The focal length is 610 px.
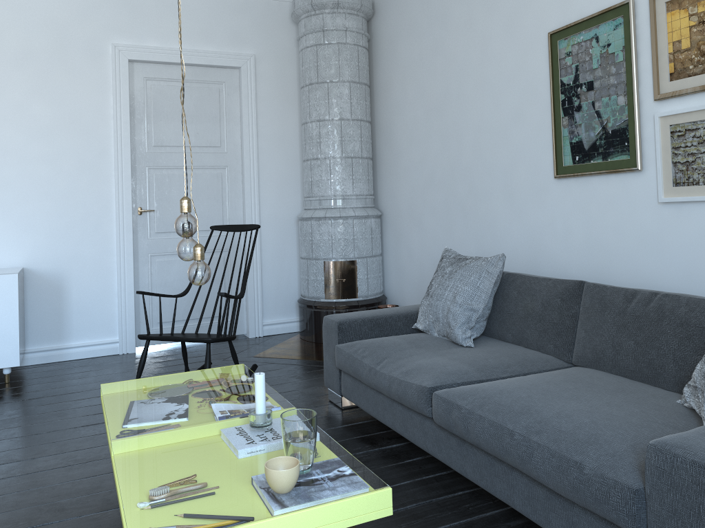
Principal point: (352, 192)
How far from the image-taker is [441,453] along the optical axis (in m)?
2.36

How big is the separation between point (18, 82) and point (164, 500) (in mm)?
6497

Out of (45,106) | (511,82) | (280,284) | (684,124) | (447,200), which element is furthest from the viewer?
(280,284)

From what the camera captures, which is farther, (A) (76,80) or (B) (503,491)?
(A) (76,80)

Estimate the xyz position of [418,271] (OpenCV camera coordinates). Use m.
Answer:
(0.51, 0.62, 4.72)

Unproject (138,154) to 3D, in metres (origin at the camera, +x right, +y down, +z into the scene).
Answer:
(-1.75, -0.31, 4.96)

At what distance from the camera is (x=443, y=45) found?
14.3 ft

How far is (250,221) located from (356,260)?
3.34 feet

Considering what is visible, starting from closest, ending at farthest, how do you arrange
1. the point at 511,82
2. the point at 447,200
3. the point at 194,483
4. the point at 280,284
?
the point at 511,82 < the point at 447,200 < the point at 280,284 < the point at 194,483

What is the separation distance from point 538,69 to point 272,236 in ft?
9.21

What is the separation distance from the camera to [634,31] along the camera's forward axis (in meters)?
2.86

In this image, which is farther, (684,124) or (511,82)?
(511,82)

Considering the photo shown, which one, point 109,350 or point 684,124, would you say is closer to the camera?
point 684,124

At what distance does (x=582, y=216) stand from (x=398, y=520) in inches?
71.8

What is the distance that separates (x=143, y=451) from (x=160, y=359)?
456 cm

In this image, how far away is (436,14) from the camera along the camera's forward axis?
442 centimetres

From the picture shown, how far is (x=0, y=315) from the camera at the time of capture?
3.97 meters

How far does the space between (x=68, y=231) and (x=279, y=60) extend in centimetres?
228

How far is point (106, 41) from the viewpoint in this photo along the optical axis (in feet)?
15.9

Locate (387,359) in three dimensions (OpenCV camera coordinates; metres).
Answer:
(0.17, 0.80, 2.89)

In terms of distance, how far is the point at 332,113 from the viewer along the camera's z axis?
16.4ft

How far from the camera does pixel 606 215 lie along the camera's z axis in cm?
305

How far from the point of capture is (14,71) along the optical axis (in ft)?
15.0
